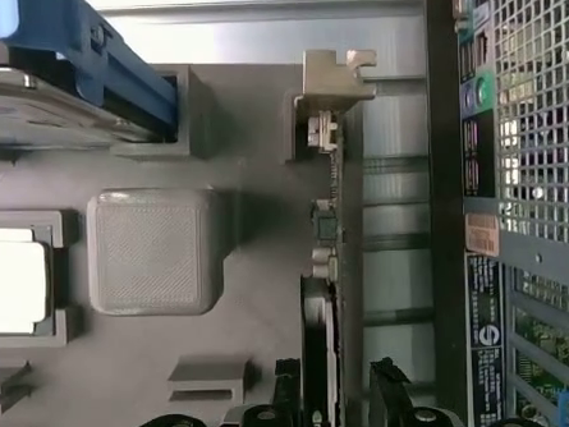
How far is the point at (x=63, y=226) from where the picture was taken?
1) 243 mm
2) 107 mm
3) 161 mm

1

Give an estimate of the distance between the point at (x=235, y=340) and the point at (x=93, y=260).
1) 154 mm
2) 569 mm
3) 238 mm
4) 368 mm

1

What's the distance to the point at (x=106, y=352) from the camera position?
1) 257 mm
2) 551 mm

1

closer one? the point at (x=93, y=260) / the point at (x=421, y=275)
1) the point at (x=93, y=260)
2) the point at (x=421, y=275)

1

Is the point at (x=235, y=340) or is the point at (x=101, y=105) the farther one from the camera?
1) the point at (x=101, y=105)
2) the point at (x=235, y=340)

2

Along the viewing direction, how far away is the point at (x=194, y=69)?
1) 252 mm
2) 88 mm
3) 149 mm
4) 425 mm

1

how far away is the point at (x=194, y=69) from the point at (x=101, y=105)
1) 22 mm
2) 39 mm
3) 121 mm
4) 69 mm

3

